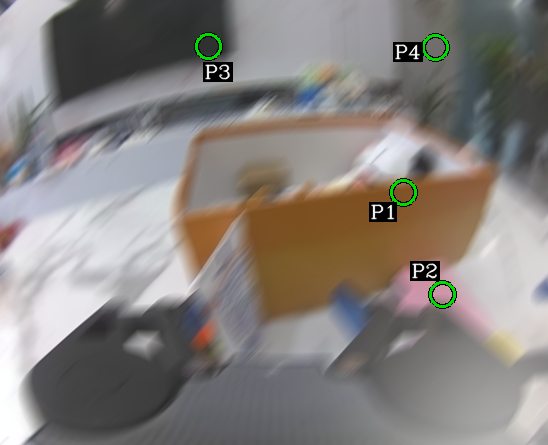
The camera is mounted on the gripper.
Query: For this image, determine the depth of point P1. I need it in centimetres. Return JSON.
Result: {"answer_cm": 16.3}
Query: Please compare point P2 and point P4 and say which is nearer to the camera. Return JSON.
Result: {"answer": "point P2"}
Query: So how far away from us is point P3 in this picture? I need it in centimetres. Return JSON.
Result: {"answer_cm": 111.6}
